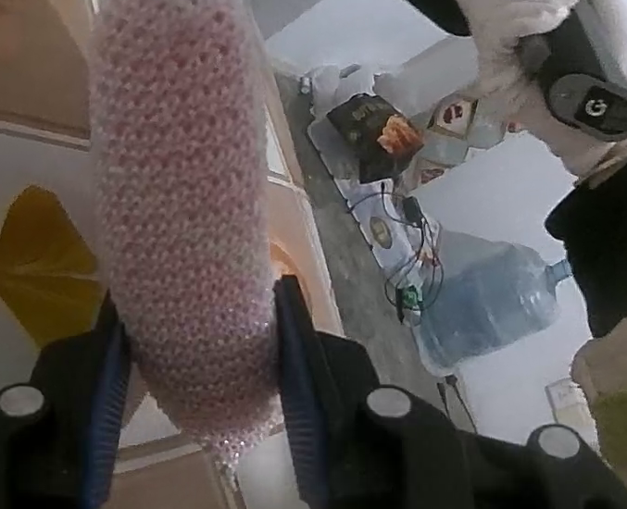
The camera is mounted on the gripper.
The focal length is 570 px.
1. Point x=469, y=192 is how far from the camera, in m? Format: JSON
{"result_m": 1.67}
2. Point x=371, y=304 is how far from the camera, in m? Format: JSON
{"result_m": 1.41}
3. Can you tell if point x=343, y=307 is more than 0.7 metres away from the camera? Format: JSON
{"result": true}
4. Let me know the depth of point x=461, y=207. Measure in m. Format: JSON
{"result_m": 1.69}
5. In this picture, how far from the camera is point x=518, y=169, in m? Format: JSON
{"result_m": 1.60}
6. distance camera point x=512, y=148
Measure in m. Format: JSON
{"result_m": 1.59}
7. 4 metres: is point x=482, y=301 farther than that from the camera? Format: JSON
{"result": false}
